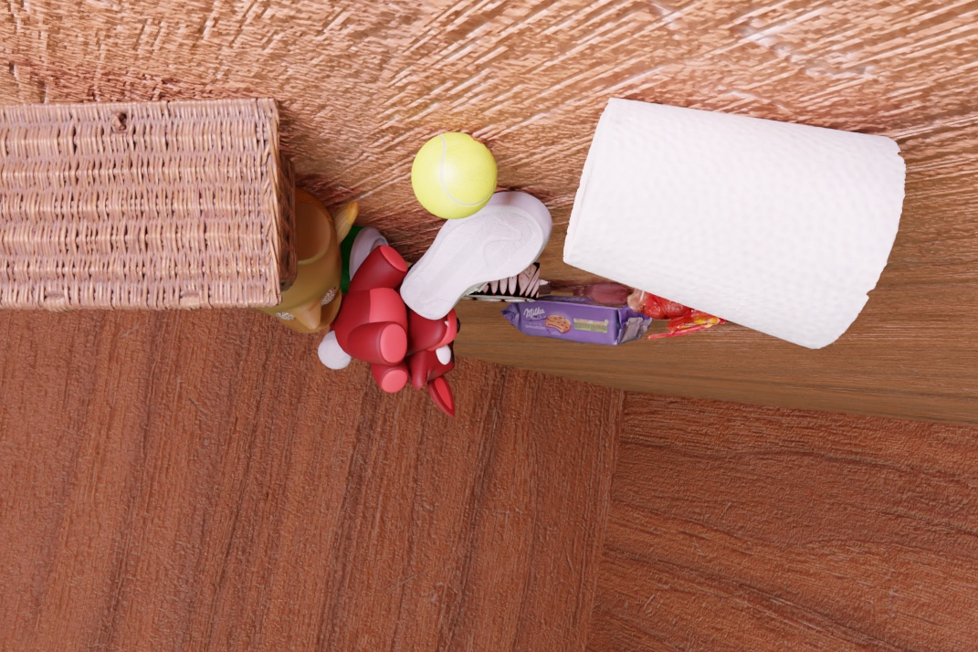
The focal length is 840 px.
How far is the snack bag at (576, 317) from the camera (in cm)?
122.7
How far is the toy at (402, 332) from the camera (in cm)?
102.2
